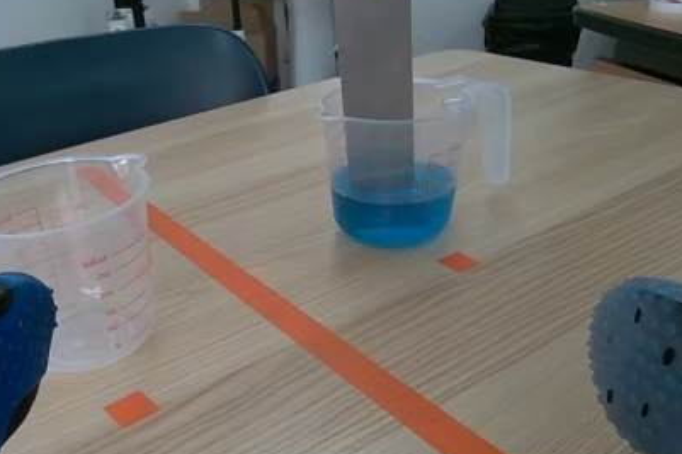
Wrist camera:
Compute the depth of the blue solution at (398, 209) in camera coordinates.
40.4 centimetres

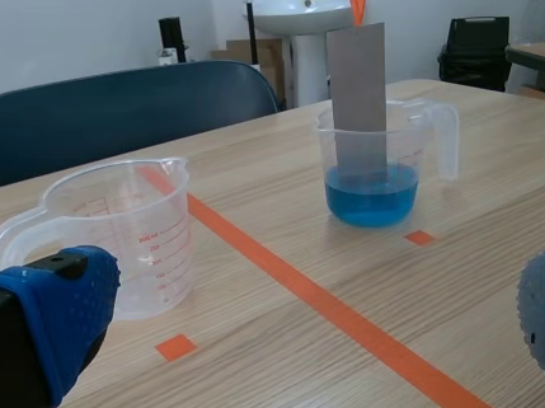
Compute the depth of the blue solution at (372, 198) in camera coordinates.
40.4 centimetres

